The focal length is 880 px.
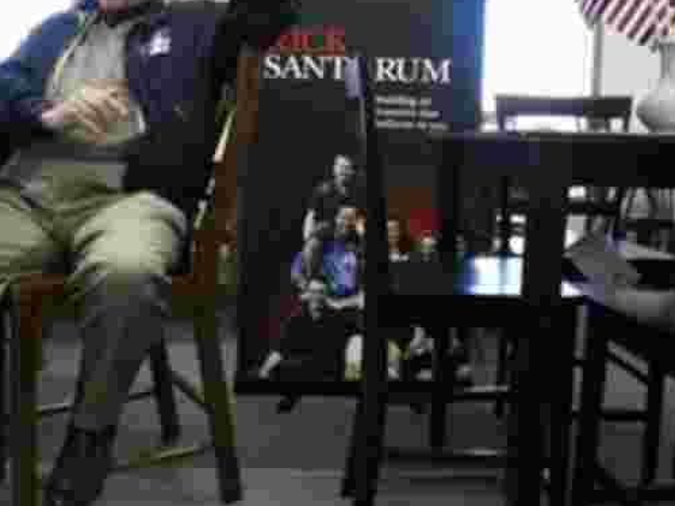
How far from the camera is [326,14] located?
2.48 meters

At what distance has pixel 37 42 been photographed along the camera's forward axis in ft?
6.49

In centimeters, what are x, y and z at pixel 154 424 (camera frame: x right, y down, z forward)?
(-51, 47, 239)

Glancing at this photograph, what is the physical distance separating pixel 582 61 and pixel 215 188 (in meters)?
4.29

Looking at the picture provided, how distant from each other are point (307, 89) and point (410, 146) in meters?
0.35

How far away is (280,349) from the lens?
8.37 feet

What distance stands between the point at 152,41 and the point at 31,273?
23.2 inches

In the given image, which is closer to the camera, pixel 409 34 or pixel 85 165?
pixel 85 165

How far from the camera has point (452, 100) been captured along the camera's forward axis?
2.53 meters

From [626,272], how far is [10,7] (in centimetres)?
443

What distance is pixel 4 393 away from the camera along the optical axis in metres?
2.08

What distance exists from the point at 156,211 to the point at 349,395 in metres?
1.02

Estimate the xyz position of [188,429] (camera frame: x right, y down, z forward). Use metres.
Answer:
(-0.41, 0.48, 2.38)

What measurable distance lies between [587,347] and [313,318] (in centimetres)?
112

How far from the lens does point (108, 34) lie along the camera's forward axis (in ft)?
6.47

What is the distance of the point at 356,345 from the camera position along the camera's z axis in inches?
101

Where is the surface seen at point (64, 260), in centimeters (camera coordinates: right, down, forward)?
(-57, 2, 178)

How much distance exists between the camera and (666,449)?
7.93ft

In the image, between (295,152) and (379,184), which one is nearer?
(379,184)

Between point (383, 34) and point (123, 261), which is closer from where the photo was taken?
point (123, 261)

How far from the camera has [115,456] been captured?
7.04 ft
